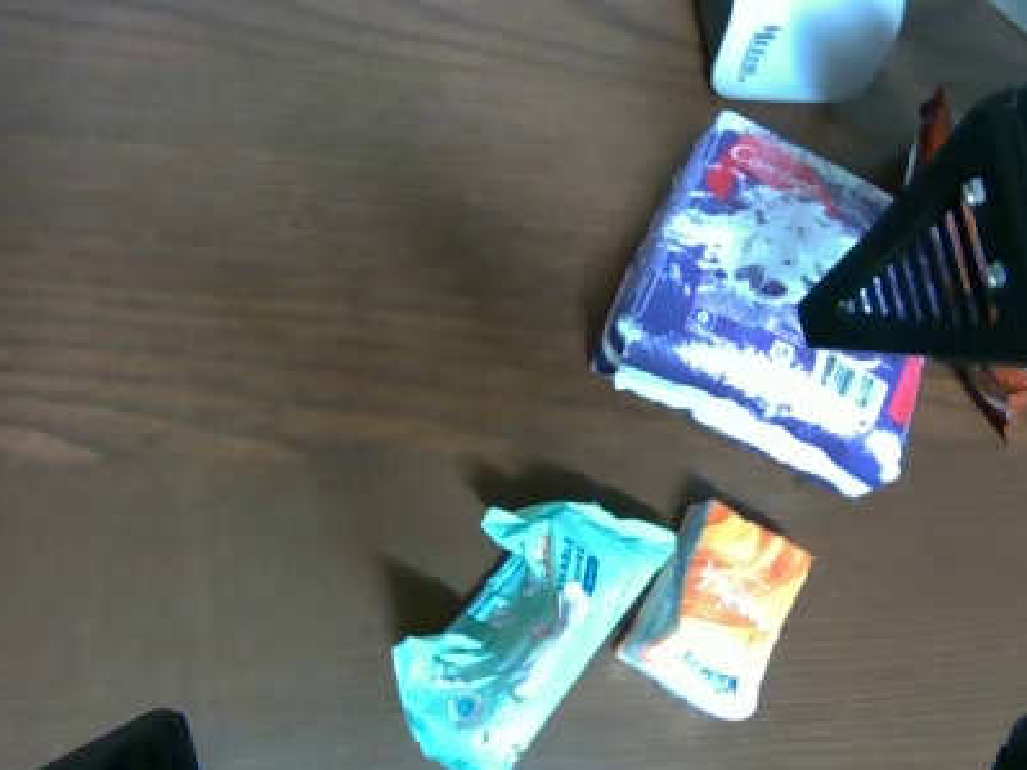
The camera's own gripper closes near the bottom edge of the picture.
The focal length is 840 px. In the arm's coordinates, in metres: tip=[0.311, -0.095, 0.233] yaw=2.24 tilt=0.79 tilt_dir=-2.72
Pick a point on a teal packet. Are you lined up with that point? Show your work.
Teal packet: at (485, 673)
Spot straight below the gripper: (447, 735)
Offset right in the picture: about 0.013 m
Offset up in the picture: about 0.021 m
Picture right, in the arm's axes = (cos(yaw), sin(yaw)) = (cos(2.24), sin(2.24)) = (-0.620, 0.784)
Picture up, in the arm's axes = (-sin(yaw), cos(yaw)) = (-0.784, -0.620)
Move = offset right * picture right + offset up * picture up = 0.013 * (-0.620, 0.784) + 0.021 * (-0.784, -0.620) = (-0.025, -0.003) m
Goal = tip + move = (0.311, -0.095) + (-0.025, -0.003) = (0.286, -0.098) m
Distance to move = sqrt((-0.025)^2 + (-0.003)^2) = 0.025 m
Lined up (within 0.02 m)? 0.025 >= 0.02, so no
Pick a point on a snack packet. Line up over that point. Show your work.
Snack packet: at (701, 639)
Spot straight below the gripper: (447, 735)
Offset right in the picture: about 0.094 m
Offset up in the picture: about 0.035 m
Picture right, in the arm's axes = (cos(yaw), sin(yaw)) = (cos(2.24), sin(2.24)) = (-0.620, 0.784)
Picture up, in the arm's axes = (-sin(yaw), cos(yaw)) = (-0.784, -0.620)
Move = offset right * picture right + offset up * picture up = 0.094 * (-0.620, 0.784) + 0.035 * (-0.784, -0.620) = (-0.086, 0.052) m
Goal = tip + move = (0.311, -0.095) + (-0.086, 0.052) = (0.225, -0.043) m
Distance to move = sqrt((-0.086)^2 + 0.052^2) = 0.100 m
Lined up to begin with (within 0.02 m)? 0.100 >= 0.02, so no
